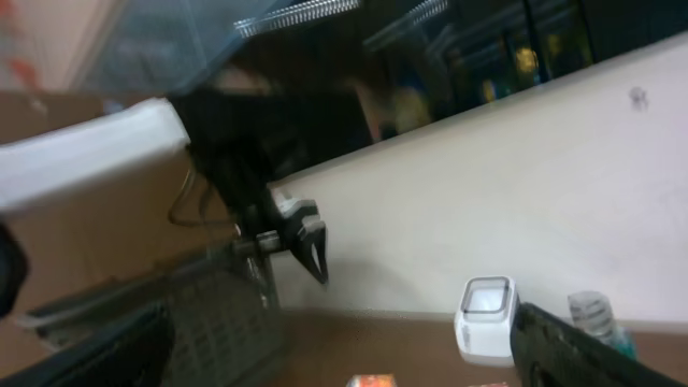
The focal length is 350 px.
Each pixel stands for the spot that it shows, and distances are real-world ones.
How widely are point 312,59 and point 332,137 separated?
20.5cm

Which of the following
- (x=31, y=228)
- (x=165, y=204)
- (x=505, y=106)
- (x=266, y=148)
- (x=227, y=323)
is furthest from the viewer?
(x=165, y=204)

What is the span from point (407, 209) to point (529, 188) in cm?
24.2

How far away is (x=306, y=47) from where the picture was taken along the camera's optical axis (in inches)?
35.33

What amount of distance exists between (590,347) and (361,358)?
0.664 meters

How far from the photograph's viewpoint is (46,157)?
318 mm

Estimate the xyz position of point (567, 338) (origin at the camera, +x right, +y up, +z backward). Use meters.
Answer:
(0.048, -0.031, -0.073)

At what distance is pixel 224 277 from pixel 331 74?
54.0 cm

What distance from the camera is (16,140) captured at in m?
0.757

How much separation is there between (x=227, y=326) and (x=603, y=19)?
82.5cm

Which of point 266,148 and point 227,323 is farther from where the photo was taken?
point 227,323

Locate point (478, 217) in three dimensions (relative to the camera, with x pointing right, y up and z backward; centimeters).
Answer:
(25.9, -4.8, -65.4)

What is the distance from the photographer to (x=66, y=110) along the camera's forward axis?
828 millimetres

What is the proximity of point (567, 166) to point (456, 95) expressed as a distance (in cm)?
24.8

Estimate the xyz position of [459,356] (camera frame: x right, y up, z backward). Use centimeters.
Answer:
(19.8, -27.4, -57.9)

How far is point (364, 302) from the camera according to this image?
896mm

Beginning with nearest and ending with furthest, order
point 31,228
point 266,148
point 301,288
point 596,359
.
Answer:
point 596,359 → point 266,148 → point 31,228 → point 301,288

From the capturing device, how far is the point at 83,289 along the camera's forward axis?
30.32 inches

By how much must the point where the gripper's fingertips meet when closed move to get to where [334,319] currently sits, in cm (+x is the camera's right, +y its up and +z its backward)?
(-1.5, -29.0, -79.2)

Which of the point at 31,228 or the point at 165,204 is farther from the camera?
the point at 165,204

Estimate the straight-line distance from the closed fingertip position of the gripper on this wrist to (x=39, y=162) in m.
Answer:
0.356

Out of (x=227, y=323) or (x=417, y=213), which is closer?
(x=227, y=323)

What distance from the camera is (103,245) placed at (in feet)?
2.668

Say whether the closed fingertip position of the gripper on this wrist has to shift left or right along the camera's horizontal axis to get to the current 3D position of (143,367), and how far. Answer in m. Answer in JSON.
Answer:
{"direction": "left", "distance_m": 0.047}

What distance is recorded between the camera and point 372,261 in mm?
847

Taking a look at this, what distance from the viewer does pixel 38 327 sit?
47.1 centimetres

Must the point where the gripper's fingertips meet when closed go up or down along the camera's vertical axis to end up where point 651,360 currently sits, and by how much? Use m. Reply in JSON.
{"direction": "down", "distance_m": 0.184}
